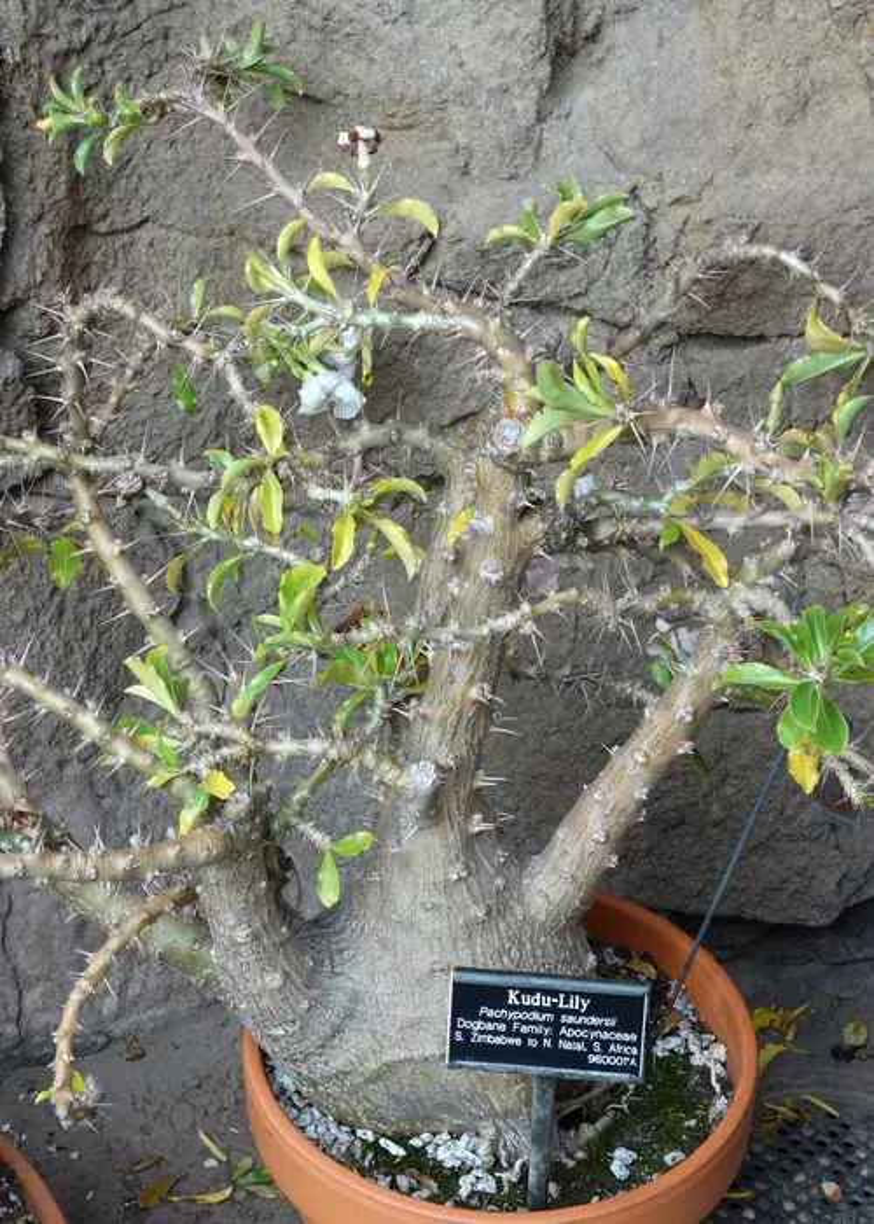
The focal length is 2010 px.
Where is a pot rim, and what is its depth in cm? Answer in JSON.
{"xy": [554, 1214], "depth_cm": 106.8}
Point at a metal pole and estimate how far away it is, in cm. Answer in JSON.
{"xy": [728, 875], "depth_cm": 116.1}
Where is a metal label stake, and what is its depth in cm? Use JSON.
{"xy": [546, 1041], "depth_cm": 107.4}
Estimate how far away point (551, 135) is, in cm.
126.6
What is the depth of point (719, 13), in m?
1.24
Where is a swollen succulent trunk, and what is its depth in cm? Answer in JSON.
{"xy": [411, 885], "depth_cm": 114.2}
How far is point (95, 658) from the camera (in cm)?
135.1
